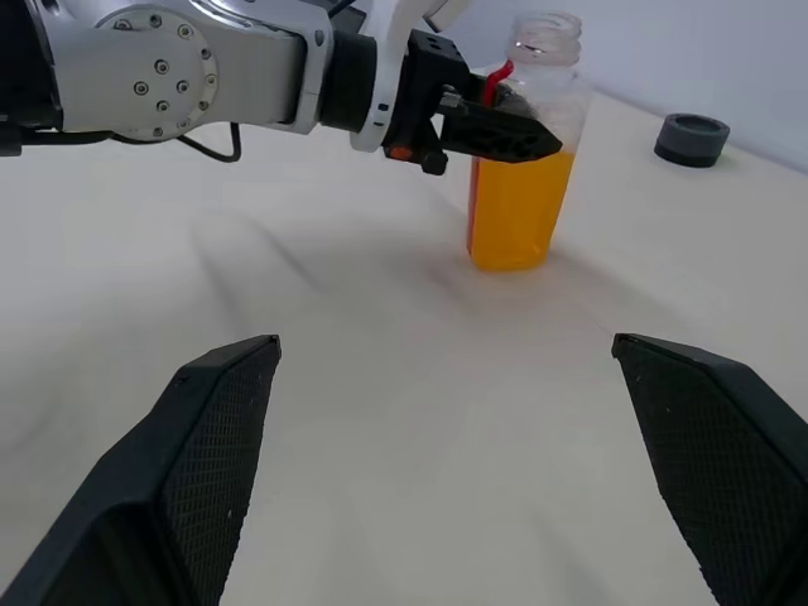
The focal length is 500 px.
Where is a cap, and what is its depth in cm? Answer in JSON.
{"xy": [691, 139], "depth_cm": 49.9}
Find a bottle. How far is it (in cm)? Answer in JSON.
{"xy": [514, 205], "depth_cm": 31.9}
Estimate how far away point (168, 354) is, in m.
0.275
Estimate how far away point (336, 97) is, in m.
0.254
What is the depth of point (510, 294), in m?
0.332
